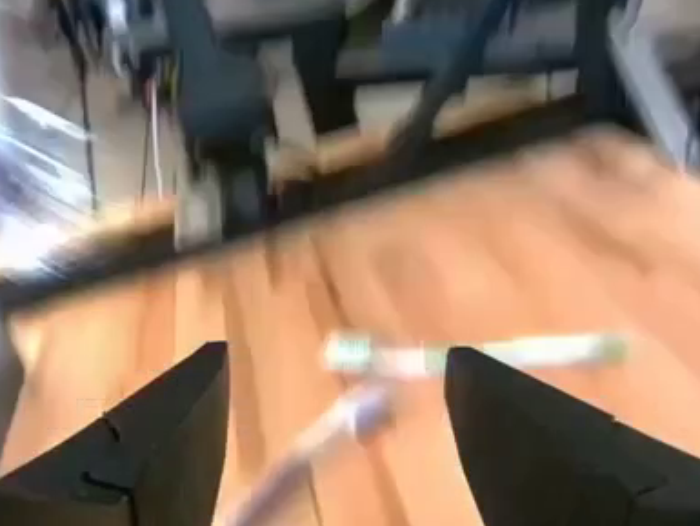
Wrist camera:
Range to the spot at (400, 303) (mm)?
Approximately 455mm.
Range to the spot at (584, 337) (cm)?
The depth is 39cm.
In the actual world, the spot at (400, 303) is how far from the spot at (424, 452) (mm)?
Roughly 139mm.
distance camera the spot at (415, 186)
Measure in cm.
60cm or so.
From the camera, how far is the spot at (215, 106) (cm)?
It's about 51cm away.
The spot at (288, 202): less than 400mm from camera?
no
